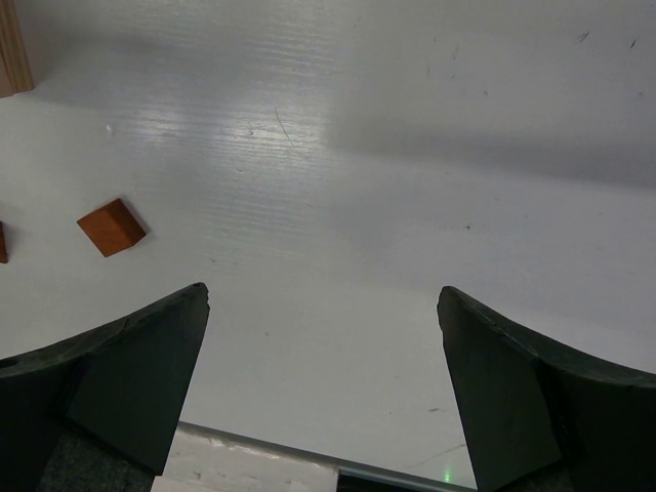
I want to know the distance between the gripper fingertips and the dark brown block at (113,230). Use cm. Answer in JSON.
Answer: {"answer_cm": 17.6}
